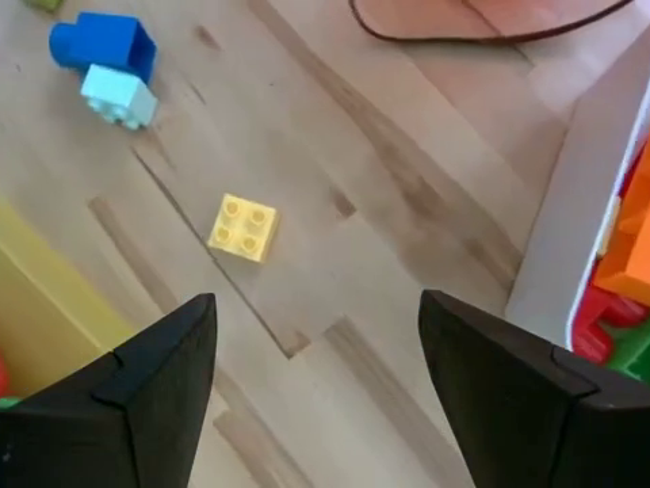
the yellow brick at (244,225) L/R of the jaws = left
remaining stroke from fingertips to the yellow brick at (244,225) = 143 mm
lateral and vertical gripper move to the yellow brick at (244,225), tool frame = left: 34 mm / down: 24 mm
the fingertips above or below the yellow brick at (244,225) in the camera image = below
